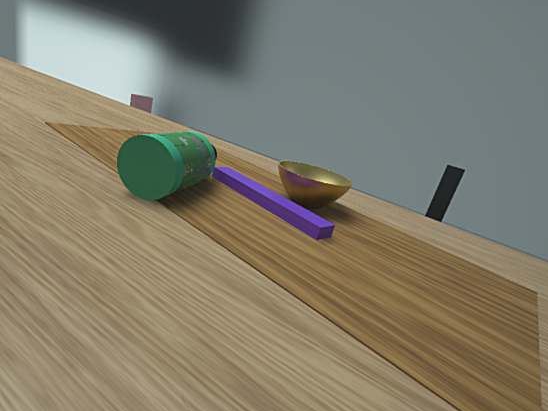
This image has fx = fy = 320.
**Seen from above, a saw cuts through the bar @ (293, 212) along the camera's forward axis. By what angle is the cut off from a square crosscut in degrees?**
46°

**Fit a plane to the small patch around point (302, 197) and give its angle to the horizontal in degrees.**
49°

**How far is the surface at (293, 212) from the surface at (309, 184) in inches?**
2 inches

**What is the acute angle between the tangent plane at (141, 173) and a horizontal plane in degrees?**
90°

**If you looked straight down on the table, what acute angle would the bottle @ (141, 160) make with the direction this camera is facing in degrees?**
9°

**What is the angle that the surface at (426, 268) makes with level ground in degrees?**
0°

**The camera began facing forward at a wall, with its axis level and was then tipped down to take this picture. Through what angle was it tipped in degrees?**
18°

